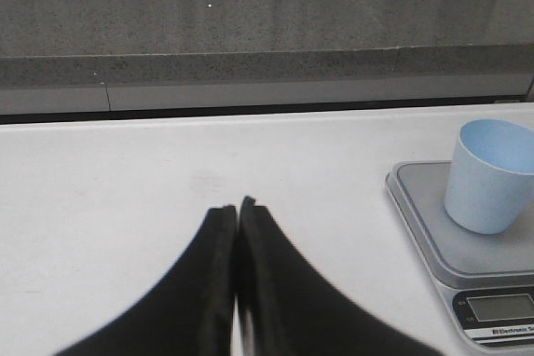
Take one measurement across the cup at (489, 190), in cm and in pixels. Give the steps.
Actual size ≈ 10.1 cm
Endpoints: (481, 233), (504, 121)
Size in pixels = √((504 - 481)² + (233 - 121)²) = 114 px
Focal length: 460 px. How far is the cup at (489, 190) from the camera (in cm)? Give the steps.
Distance from the camera = focal length · actual size / size in pixels = 460 · 10.1 / 114 = 40.8 cm
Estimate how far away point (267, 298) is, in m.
0.077
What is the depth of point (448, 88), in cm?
64.4
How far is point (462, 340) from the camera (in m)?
0.366
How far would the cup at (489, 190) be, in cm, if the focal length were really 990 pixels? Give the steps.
Distance from the camera = focal length · actual size / size in pixels = 990 · 10.1 / 114 = 87.7 cm
